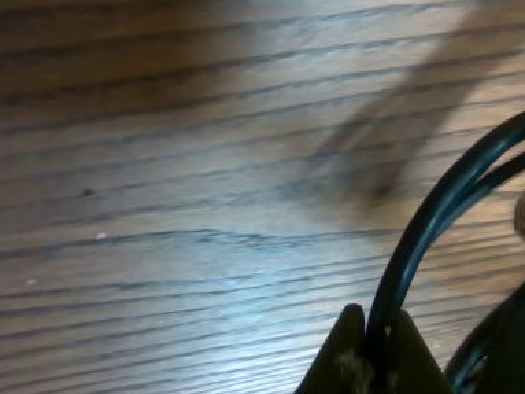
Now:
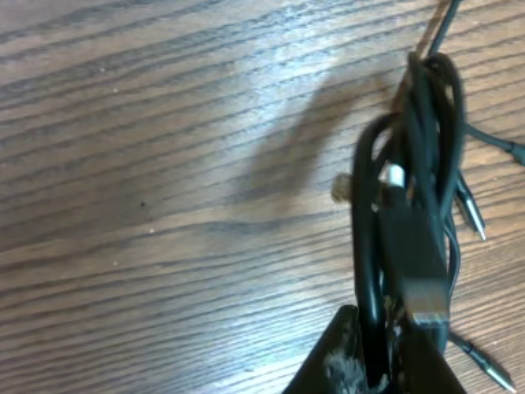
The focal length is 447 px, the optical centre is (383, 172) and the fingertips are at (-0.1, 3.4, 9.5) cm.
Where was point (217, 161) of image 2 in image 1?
[226, 135]
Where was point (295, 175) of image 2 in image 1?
[349, 170]
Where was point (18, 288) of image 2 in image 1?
out of view
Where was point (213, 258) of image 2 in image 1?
[202, 282]
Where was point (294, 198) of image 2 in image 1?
[340, 206]
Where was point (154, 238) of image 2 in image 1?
[104, 247]
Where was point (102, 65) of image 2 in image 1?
out of view
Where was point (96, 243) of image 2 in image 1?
out of view
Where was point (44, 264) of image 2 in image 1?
out of view
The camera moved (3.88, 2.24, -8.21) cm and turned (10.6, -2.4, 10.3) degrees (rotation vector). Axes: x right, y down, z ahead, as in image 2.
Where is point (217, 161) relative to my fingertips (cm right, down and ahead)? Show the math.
In image 1: (226, 135)
Lens distortion: small
Corrected for the turn = (226, 135) rotated by (-10.6, 2.4, -10.3) degrees = (249, 244)
Shift in y = 244 − 161 = 83 px
Pixels from centre = 244 − 172 = 72 px
Depth = (focal length × move down − pixels from centre × move ahead) ÷ shift = (447 × 2.24 − 72 × (-8.21)) ÷ 83 = (1001.28 − (-591.12)) ÷ 83 = 1592.4 ÷ 83 = 19.2 cm
Right of the camera = (x − centre x) × depth ÷ focal length = (217 − 383) × 19.2 ÷ 447 = -7.1 cm
Down from the camera = (y − centre y) × depth ÷ focal length = (161 − 172) × 19.2 ÷ 447 = -0.5 cm
From the fingertips = (right, down, depth) − fingertips = (-7.1, -0.5, 19.2) − (-0.1, 3.4, 9.5) = (-7.0, -3.9, 9.7) cm
Between the fingers? no
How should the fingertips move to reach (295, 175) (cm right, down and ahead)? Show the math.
In image 1: (349, 170)
Lens distortion: small
Corrected for the turn = (349, 170) rotated by (-10.6, 2.4, -10.3) degrees = (375, 258)
Shift in y = 258 − 175 = 83 px
Pixels from centre = 258 − 172 = 86 px
Depth = (focal length × move down − pixels from centre × move ahead) ÷ shift = (447 × 2.24 − 86 × (-8.21)) ÷ 83 = (1001.28 − (-706.06)) ÷ 83 = 1707.34 ÷ 83 = 20.6 cm
Right of the camera = (x − centre x) × depth ÷ focal length = (295 − 383) × 20.6 ÷ 447 = -4.1 cm
Down from the camera = (y − centre y) × depth ÷ focal length = (175 − 172) × 20.6 ÷ 447 = 0.1 cm
From the fingertips = (right, down, depth) − fingertips = (-4.1, 0.1, 20.6) − (-0.1, 3.4, 9.5) = (-4.0, -3.3, 11.1) cm
Between the fingers? no
